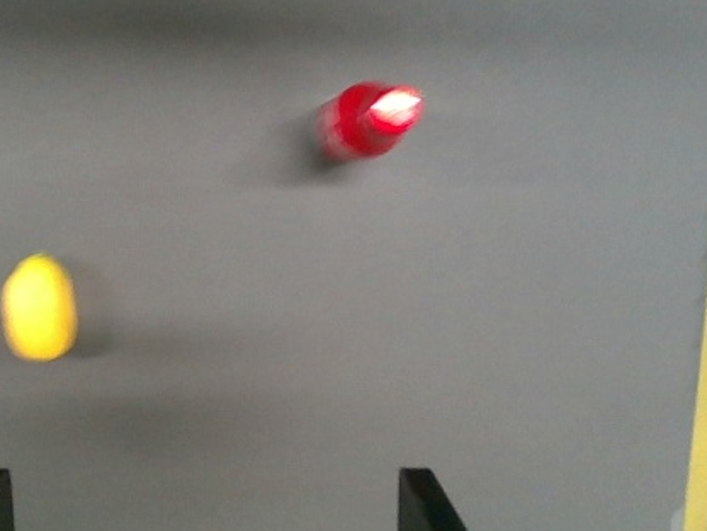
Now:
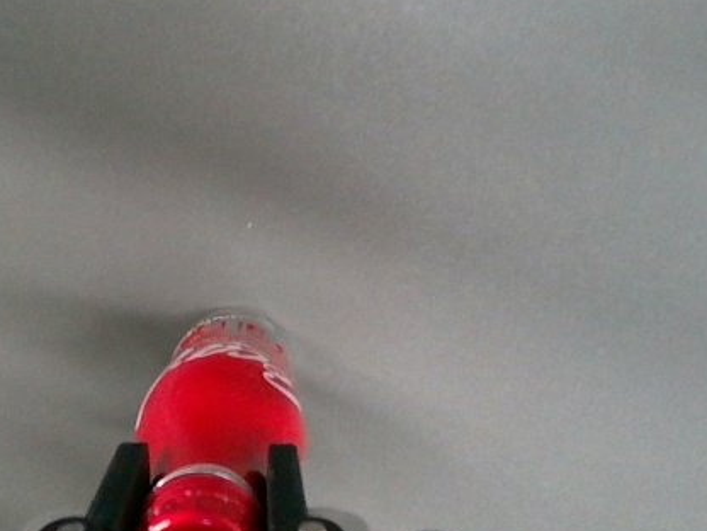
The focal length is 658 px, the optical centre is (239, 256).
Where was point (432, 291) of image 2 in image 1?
[428, 57]
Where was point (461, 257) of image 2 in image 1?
[437, 34]
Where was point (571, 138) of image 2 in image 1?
out of view
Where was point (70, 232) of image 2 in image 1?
[232, 91]
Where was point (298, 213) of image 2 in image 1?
[345, 40]
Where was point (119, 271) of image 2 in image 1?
[264, 103]
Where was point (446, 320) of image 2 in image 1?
[440, 69]
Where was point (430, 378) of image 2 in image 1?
[442, 103]
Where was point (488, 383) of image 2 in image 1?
[472, 95]
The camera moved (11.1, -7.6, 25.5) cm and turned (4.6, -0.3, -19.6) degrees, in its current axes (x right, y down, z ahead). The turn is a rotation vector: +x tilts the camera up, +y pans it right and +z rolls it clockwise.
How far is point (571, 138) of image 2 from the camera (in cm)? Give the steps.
In image 1: out of view, so can't triangulate
Estimated depth ~ 29.3 cm
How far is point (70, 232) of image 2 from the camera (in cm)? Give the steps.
In image 1: (232, 91)
Lens distortion: small
Without the rotation = (232, 91) rotated by (-4.6, 0.3, 19.6) degrees = (281, 153)
Disparity in x = 281 - 70 = 211 px
Pixels from centre = 281 - 239 = 42 px
Depth = (focal length * move right - pixels from centre * move ahead) / disparity = (658 * 11.1 - 42 * 25.5) / 211 = (7303.8 - 1071) / 211 = 6232.8 / 211 = 29.5 cm
